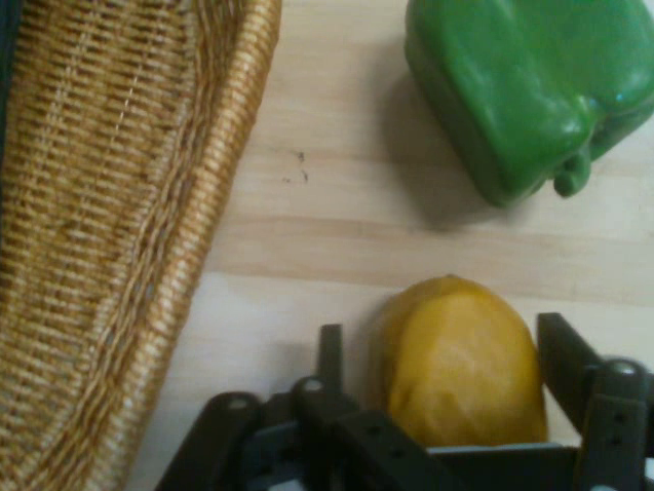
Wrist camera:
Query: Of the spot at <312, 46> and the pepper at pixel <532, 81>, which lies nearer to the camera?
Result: the pepper at pixel <532, 81>
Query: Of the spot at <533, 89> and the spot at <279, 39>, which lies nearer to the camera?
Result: the spot at <533, 89>
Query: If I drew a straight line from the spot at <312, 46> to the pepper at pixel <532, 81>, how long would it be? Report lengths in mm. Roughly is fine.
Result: 102 millimeters
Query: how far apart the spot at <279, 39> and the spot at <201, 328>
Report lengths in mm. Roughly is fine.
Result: 117 millimeters
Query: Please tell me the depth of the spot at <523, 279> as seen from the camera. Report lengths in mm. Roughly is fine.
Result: 228 millimeters
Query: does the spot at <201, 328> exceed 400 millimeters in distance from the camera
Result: no
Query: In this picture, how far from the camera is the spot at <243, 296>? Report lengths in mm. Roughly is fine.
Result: 234 millimeters
